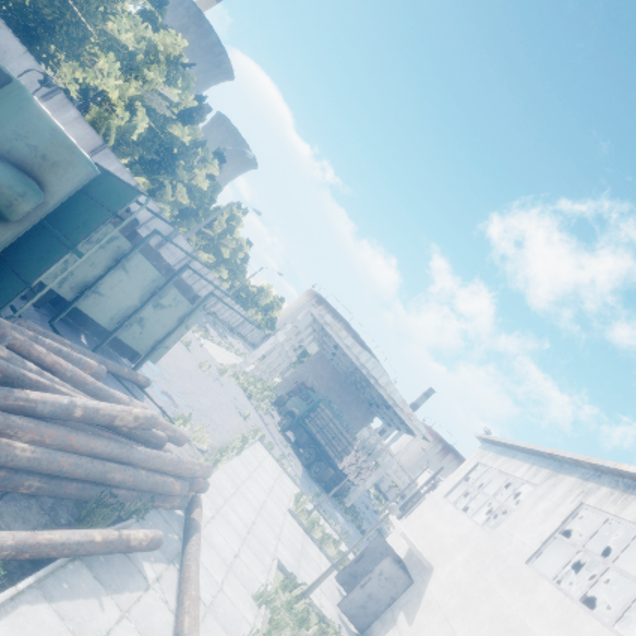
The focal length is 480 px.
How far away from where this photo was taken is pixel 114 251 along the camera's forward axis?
12719 millimetres

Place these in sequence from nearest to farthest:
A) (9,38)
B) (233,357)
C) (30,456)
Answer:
(30,456) → (9,38) → (233,357)

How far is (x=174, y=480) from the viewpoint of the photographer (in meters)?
9.51

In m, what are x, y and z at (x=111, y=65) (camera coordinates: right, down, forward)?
(-5.99, -7.51, 15.13)

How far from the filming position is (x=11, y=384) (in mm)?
6910

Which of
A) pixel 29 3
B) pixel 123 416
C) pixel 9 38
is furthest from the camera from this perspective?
pixel 29 3

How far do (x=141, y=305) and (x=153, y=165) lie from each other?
11.7 m

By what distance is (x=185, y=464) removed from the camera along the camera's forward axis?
971 cm

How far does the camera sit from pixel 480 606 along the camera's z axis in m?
11.1

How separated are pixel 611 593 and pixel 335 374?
1595 inches

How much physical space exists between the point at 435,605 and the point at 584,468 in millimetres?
5517

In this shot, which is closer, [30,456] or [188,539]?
[30,456]

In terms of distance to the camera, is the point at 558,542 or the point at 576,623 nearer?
the point at 576,623

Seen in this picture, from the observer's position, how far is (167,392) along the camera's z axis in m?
17.1

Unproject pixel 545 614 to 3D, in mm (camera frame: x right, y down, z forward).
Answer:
(4629, 6006, 9248)

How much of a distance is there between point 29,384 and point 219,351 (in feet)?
114

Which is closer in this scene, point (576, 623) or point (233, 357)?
point (576, 623)

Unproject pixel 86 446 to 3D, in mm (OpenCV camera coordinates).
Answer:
(-3243, 1834, 7387)

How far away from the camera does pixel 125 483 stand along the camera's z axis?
817 cm

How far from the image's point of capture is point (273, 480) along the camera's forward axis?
2129cm

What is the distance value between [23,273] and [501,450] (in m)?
16.5

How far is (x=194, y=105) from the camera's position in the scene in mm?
23577

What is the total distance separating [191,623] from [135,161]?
2214 cm
